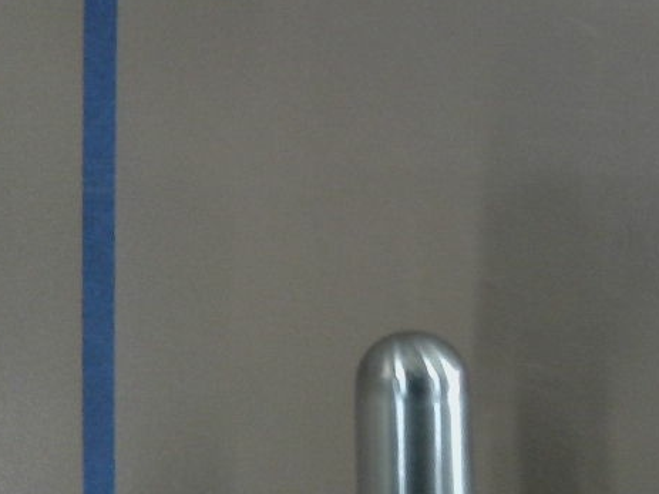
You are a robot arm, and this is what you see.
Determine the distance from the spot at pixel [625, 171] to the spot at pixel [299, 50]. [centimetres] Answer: 11.7 cm
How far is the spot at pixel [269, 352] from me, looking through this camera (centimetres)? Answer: 21.7 cm
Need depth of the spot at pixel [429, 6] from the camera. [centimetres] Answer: 21.5 cm
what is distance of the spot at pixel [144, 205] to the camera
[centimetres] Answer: 21.3 cm
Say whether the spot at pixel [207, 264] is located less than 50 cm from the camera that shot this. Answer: yes
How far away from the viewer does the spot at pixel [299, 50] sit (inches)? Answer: 8.4 in
